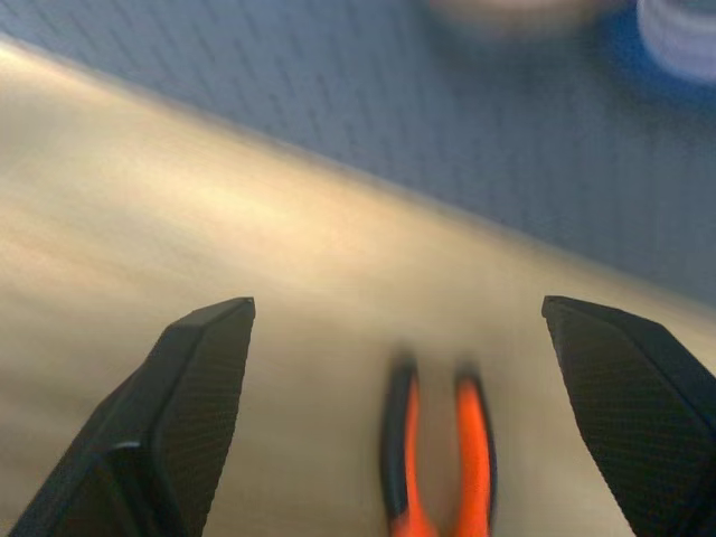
the point at (x=317, y=105) depth:
10.2 inches
the point at (x=386, y=130) depth:
10.3 inches
the point at (x=383, y=41) depth:
8.8 inches
the point at (x=640, y=520) depth:
2.7 inches
the point at (x=286, y=25) depth:
8.8 inches
